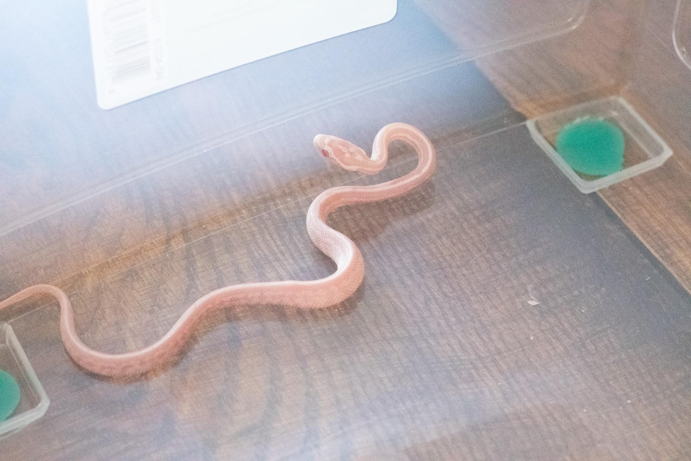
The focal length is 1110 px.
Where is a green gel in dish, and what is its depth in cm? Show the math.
Pixel: (592, 146)
Edges: (557, 136), (623, 155)
Apparent size = √((623 - 557)² + (155 - 136)²) = 69 px
Actual size ≈ 2.0 cm
Distance from the camera = focal length · actual size / apparent size = 1110 · 2.0 / 69 = 32.2 cm
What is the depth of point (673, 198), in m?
0.303
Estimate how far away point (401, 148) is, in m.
0.315
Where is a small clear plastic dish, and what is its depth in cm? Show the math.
Pixel: (616, 114)
Edges: (528, 128), (670, 150)
Apparent size = √((670 - 528)² + (150 - 128)²) = 144 px
Actual size ≈ 4.1 cm
Distance from the camera = focal length · actual size / apparent size = 1110 · 4.1 / 144 = 31.6 cm
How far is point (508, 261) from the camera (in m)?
0.289
